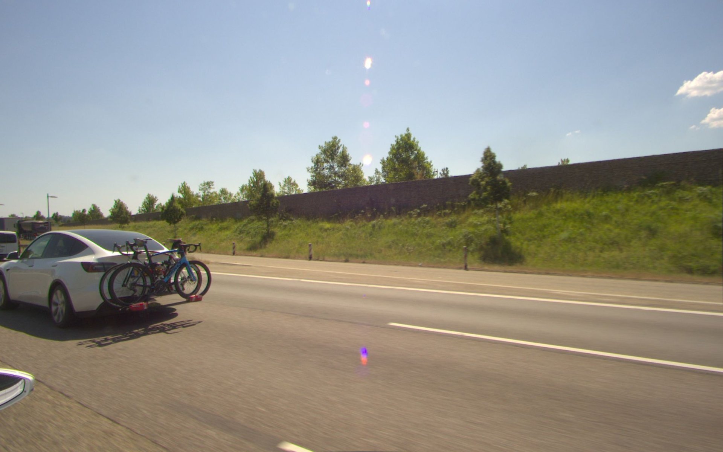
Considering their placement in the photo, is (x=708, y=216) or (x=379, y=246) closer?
(x=708, y=216)

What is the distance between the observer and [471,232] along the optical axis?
23.0 metres

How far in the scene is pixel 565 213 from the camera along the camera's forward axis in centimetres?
2114

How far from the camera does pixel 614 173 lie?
2149 centimetres

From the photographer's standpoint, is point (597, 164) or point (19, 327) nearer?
point (19, 327)

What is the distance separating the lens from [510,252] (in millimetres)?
19897

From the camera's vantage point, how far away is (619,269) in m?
16.1

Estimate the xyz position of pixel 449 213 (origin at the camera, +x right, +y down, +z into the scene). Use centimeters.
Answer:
(624, -132, 2643)

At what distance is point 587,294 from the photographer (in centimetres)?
967

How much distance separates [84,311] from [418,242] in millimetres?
20548

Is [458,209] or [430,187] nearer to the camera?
[458,209]

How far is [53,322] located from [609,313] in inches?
402

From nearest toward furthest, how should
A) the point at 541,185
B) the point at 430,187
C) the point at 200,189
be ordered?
the point at 541,185, the point at 430,187, the point at 200,189

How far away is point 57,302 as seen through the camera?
20.6 ft

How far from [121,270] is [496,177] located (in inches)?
758

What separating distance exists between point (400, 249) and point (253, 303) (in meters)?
17.1

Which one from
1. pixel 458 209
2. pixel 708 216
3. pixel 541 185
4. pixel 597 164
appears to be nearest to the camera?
pixel 708 216

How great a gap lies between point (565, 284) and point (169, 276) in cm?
1124

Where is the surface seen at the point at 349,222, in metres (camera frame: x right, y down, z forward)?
(-1.04, -0.81, 31.11)

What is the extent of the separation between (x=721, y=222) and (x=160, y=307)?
71.7 feet

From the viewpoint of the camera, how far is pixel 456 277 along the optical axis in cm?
1361

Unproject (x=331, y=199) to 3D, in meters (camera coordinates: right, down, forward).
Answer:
(-2.91, -3.03, 34.82)

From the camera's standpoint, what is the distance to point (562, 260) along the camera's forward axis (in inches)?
716
